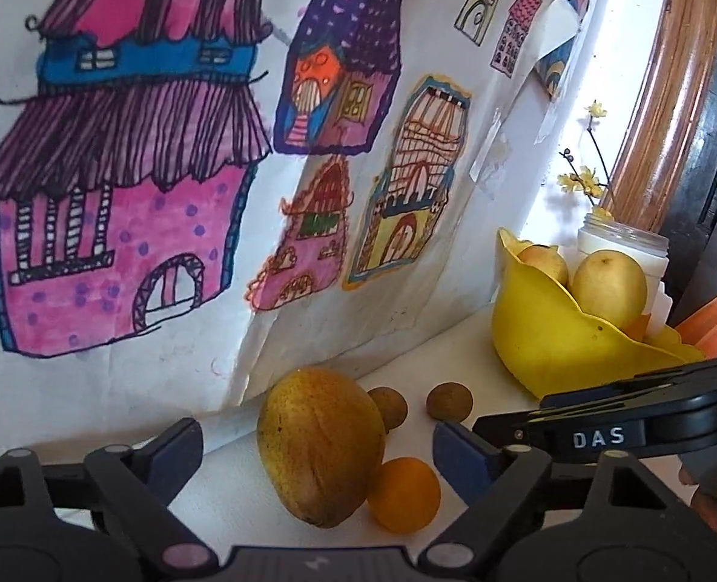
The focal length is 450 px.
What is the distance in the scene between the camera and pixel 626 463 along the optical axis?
0.267 feet

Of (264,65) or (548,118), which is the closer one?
(264,65)

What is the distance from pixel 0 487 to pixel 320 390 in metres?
0.125

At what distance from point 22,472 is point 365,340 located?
206 mm

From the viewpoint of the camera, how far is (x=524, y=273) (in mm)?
326

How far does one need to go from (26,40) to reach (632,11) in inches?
21.80

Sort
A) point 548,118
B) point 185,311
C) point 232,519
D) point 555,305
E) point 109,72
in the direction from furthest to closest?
point 548,118 → point 555,305 → point 232,519 → point 185,311 → point 109,72

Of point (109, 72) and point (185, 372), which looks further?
point (185, 372)

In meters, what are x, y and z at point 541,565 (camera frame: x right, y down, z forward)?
(0.028, 0.040, 0.053)

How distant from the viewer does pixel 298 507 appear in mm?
155

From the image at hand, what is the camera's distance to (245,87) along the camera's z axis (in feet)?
0.349

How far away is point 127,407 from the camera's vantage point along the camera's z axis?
0.122 metres

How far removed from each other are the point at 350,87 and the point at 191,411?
0.124 metres

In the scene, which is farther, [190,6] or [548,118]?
[548,118]

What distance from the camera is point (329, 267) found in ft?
0.576

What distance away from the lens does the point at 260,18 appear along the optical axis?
0.319 ft

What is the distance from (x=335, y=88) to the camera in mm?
131

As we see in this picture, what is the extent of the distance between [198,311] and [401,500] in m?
0.115

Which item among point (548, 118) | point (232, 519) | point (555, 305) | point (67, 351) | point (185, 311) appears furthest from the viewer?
point (548, 118)

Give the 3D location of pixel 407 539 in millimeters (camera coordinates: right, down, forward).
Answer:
(24, 111, 179)

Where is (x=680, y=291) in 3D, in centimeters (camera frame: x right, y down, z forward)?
(50.8, -0.6, 57.0)

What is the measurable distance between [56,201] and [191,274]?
0.048 m

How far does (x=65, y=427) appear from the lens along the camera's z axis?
4.02 inches
